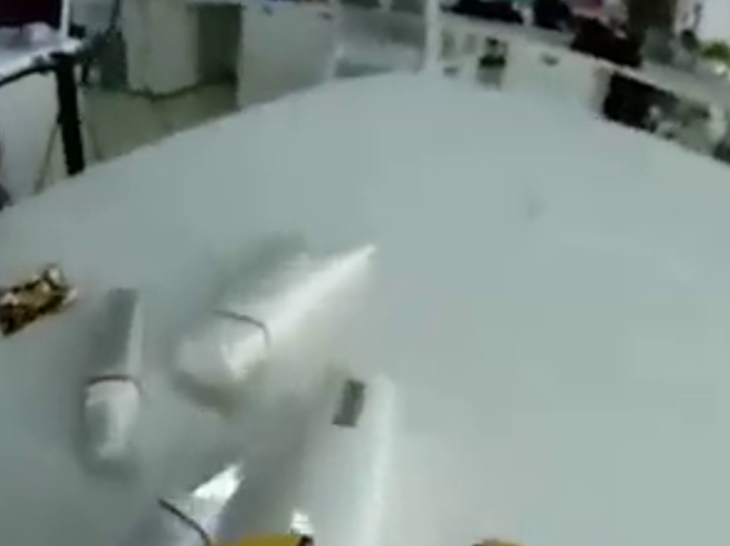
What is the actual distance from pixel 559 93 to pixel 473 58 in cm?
43.1

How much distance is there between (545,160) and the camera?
26.31 inches

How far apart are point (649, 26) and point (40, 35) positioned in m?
4.06

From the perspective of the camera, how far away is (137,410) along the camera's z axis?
24.4cm

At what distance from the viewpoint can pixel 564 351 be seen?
0.34 metres

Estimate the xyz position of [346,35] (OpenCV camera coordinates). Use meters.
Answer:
(-0.083, -0.967, 1.993)

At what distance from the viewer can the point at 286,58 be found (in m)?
2.75

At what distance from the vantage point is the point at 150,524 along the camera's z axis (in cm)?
17.8

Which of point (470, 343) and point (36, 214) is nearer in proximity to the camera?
point (470, 343)

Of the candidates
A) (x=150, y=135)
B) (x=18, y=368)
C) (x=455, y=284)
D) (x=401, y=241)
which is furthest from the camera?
(x=150, y=135)

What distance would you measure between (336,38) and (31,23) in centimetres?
164.2

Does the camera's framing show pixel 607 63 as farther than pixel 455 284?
Yes

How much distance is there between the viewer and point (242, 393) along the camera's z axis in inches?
11.11

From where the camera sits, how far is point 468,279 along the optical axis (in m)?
0.40

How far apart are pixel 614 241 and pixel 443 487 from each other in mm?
352

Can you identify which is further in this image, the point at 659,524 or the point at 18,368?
the point at 18,368

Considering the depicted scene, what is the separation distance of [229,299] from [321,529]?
19.1cm

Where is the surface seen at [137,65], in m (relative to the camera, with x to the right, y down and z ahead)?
(-1.644, -1.506, 3.343)

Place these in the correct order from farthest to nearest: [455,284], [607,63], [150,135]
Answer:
[150,135] > [607,63] > [455,284]

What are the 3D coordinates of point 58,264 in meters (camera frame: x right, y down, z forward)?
(-0.247, -0.010, 0.373)

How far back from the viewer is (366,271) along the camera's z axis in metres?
0.40

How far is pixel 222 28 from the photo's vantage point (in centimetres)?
344.3

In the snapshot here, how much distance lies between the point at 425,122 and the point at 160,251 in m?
0.48
